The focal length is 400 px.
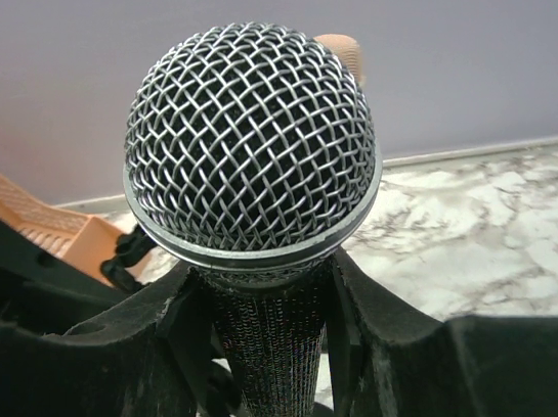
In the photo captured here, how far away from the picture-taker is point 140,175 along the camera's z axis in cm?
8.0

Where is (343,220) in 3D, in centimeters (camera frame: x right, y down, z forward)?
(1.3, 0.2, 8.3)

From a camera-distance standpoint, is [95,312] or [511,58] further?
[511,58]

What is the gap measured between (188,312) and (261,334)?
0.03m

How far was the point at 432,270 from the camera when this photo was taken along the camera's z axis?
0.51 metres

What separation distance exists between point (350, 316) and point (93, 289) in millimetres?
155

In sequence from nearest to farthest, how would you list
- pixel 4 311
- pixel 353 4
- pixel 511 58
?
pixel 4 311
pixel 353 4
pixel 511 58

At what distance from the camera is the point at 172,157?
7.5 centimetres

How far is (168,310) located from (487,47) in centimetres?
55.0

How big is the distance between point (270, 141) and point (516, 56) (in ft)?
1.84

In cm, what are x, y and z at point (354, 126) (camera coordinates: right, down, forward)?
(1.6, -1.7, 8.2)

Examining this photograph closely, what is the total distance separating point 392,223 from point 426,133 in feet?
0.52

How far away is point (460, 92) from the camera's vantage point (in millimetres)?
551

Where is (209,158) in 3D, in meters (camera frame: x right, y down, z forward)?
(-0.013, -0.009, 0.073)

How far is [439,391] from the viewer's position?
1.46 inches

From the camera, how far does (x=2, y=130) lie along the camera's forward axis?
0.66m

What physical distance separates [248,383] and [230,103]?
0.12 meters

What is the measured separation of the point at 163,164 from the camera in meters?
0.08

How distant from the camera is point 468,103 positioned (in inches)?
22.21

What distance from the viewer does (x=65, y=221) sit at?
2.186ft

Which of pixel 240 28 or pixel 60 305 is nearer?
pixel 240 28

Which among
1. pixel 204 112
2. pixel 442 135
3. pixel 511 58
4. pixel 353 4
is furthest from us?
pixel 442 135

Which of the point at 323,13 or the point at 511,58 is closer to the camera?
the point at 323,13
